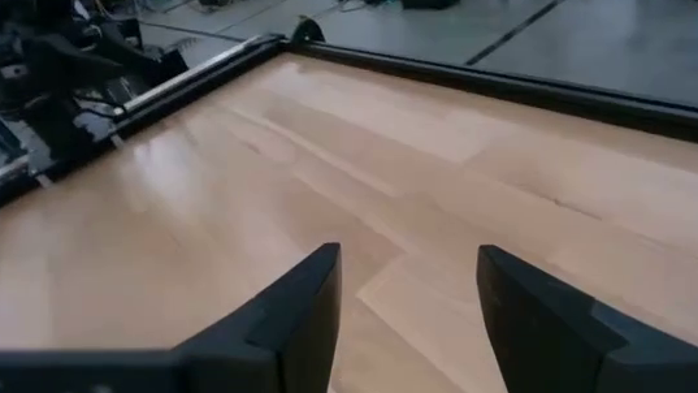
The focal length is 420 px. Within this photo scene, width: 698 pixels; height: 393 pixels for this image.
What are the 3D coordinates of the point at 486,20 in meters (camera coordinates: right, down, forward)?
(0.987, -1.259, 2.930)

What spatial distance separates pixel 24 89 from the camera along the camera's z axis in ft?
1.452

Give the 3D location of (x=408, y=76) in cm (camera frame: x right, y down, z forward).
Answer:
(7.5, -15.0, 51.9)

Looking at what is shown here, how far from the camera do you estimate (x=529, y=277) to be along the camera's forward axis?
83 millimetres

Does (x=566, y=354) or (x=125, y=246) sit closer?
(x=566, y=354)

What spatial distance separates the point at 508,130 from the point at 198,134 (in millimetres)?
419

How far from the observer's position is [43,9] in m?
0.451

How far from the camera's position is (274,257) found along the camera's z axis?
349 millimetres

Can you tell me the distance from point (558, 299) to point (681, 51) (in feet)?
8.218

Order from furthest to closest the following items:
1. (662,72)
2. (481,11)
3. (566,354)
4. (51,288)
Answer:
1. (481,11)
2. (662,72)
3. (51,288)
4. (566,354)

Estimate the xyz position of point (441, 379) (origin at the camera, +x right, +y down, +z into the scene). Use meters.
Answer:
(0.052, 0.102, 0.232)

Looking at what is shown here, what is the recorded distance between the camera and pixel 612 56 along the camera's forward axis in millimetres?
2054

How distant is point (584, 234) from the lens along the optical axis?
272 mm

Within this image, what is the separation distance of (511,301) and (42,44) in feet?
1.695

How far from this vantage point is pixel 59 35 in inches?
18.15

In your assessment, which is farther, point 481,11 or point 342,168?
point 481,11

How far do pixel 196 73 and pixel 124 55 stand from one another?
0.277m

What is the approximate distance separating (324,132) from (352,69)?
166 millimetres

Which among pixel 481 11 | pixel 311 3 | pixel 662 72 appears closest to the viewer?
pixel 662 72

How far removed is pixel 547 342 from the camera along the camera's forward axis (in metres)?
0.071

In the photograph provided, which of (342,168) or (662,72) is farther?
(662,72)

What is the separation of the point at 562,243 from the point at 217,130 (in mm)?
467

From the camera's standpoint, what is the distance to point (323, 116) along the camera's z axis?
518mm
